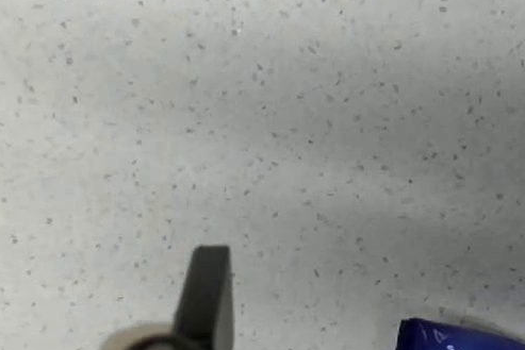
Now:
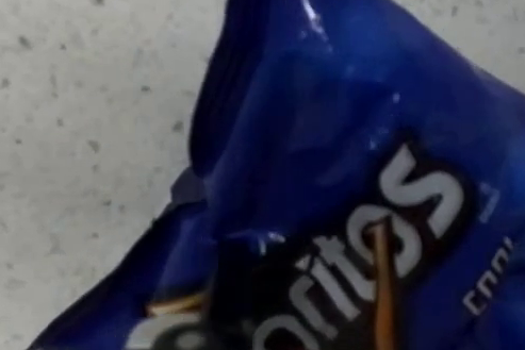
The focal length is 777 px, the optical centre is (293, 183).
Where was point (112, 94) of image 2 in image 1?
out of view
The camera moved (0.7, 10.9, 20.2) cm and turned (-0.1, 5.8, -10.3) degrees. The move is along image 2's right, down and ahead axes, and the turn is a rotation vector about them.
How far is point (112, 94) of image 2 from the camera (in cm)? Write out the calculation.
Match in image 1: out of view, so can't triangulate
Depth ≈ 18.0 cm
